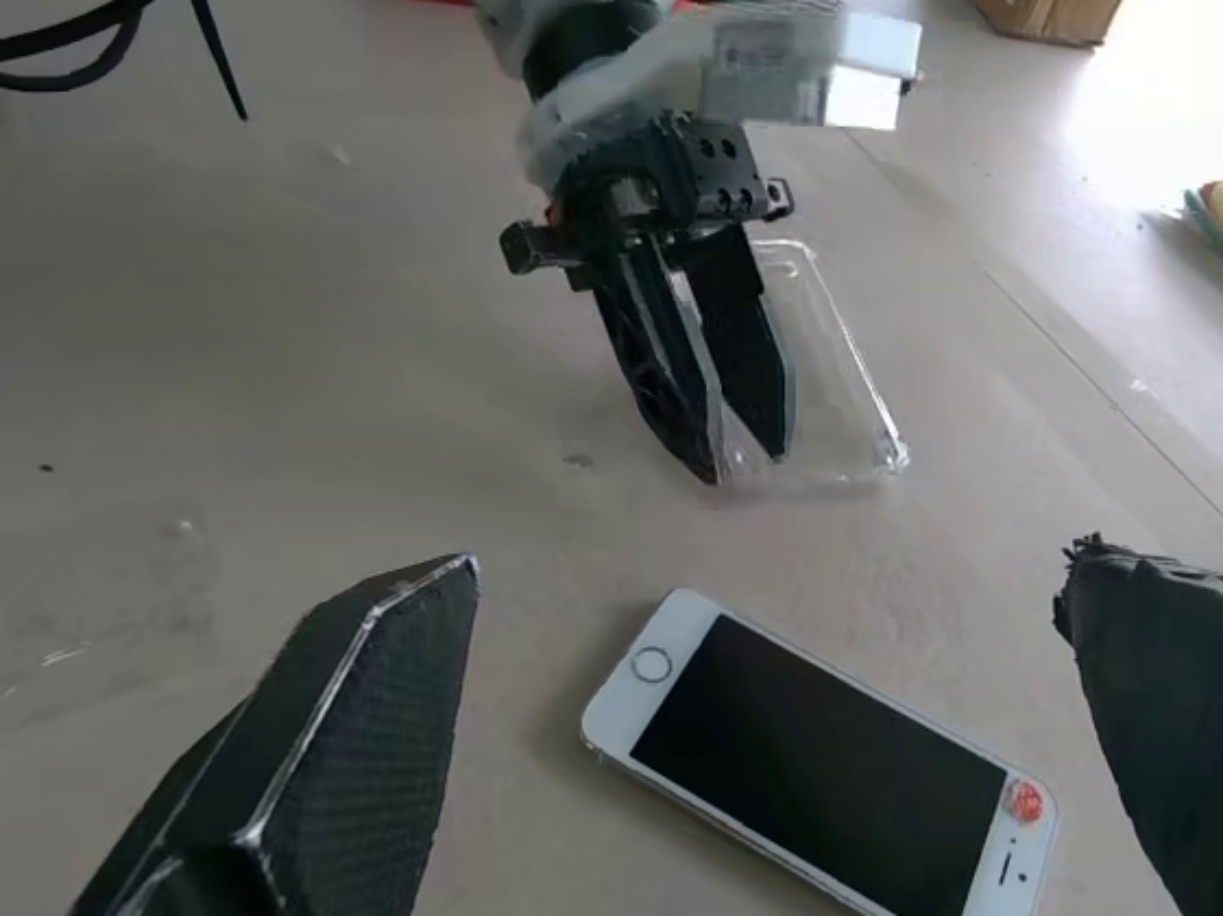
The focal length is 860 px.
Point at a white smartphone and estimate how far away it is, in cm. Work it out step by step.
Pixel: (918, 827)
Edge pixels: (625, 656), (1034, 898)
Span in the image = √((1034 − 625)² + (898 − 656)²) = 475 px
True span ≈ 11.8 cm
Distance = focal length × true span ÷ span in the image = 860 × 11.8 ÷ 475 = 21.4 cm
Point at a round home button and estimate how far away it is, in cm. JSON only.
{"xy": [650, 664], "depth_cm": 23.1}
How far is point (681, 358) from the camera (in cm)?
24.9
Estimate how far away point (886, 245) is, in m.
0.378
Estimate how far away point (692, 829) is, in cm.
20.9
